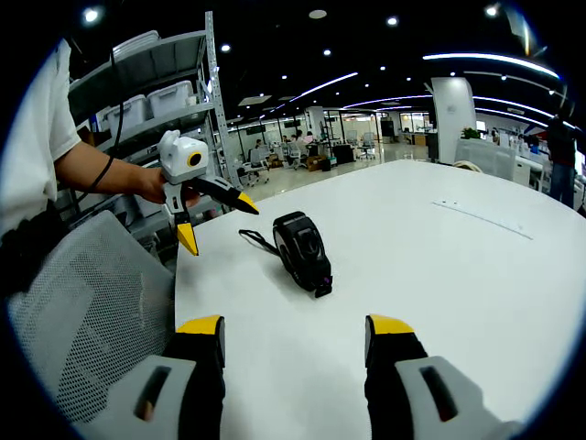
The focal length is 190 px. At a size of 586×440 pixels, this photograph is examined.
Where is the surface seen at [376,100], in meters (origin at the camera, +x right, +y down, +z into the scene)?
(2.574, -4.011, 4.821)

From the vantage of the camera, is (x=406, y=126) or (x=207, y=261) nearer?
(x=207, y=261)

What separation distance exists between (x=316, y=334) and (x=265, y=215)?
14.86 inches

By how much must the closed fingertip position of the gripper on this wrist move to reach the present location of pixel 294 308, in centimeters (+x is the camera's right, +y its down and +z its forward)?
(-0.6, 3.4, 8.9)

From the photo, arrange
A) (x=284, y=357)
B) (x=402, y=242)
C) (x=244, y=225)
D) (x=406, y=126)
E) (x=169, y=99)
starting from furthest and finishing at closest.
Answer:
1. (x=406, y=126)
2. (x=169, y=99)
3. (x=244, y=225)
4. (x=402, y=242)
5. (x=284, y=357)

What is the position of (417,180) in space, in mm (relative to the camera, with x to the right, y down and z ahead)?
(434, -167, 583)

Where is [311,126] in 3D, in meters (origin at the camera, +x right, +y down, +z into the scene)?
(0.474, -2.942, 5.188)

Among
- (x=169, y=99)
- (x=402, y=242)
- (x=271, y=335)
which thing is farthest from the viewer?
(x=169, y=99)

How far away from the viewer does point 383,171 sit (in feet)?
2.449

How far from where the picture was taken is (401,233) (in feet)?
1.022

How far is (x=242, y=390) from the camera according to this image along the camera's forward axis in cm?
12.5

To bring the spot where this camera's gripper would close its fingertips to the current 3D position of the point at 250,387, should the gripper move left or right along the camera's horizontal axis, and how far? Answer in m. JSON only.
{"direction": "left", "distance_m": 0.045}

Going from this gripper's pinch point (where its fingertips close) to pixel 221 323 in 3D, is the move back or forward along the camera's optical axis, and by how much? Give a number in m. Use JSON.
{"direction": "back", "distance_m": 0.032}

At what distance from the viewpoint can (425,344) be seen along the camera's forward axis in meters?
0.129

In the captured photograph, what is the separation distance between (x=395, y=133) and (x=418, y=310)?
6560mm

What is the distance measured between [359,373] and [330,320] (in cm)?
7.1

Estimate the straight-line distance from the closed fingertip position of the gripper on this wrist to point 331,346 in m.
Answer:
0.070

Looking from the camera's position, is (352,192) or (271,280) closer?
(271,280)

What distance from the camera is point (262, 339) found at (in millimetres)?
179

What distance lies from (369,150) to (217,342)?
5.724 m

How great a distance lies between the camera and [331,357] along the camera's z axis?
14.8 centimetres

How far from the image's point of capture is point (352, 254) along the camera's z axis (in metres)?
0.289

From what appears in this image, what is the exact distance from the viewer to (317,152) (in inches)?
197.08

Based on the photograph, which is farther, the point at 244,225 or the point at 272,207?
the point at 272,207

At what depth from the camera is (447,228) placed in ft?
0.936

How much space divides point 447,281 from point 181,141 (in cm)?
42.7

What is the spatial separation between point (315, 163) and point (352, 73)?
105.08 inches
